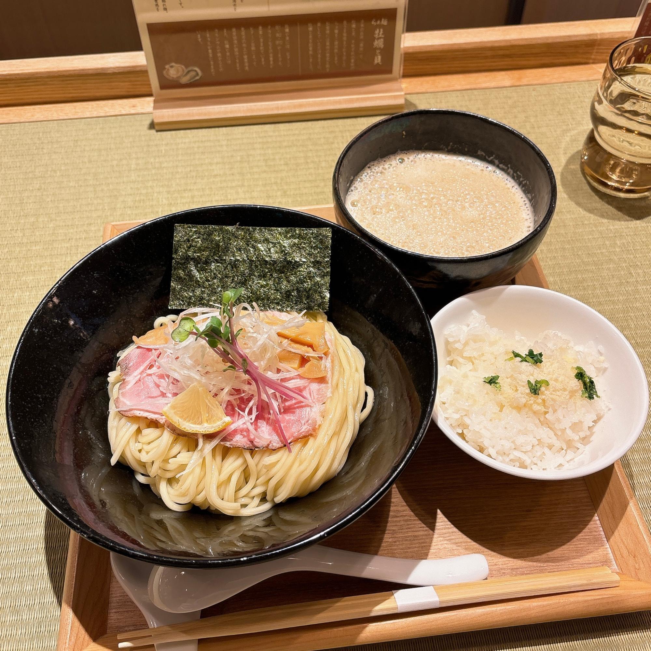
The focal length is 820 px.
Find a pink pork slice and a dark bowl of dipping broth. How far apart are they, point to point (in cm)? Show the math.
Pink pork slice: at (236, 433), depth: about 43.0 cm
Dark bowl of dipping broth: at (446, 196), depth: about 53.8 cm
Gap in the image plane: about 18.9 cm
Depth gap = 53.8 - 43.0 = 10.8 cm
Distance = sqrt(gap in the image plane^2 + depth gap^2) = sqrt(18.9^2 + 10.8^2) = 21.8 cm
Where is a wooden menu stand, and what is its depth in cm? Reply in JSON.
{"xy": [278, 106], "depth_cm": 67.4}
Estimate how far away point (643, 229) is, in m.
0.61
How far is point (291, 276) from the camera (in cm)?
47.9
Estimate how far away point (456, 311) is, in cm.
48.7
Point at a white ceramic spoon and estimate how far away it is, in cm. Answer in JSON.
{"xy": [313, 560], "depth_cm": 41.9}
